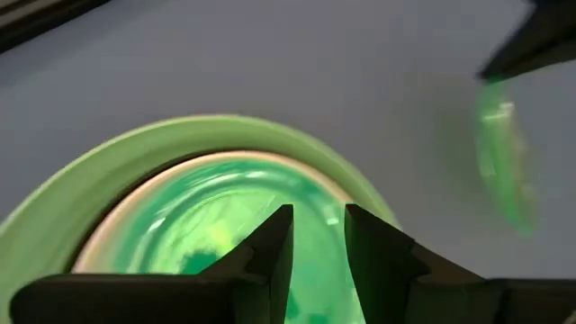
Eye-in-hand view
The straight-line distance between the gripper tips and the light green plate located at (x=45, y=229) is 164 mm.
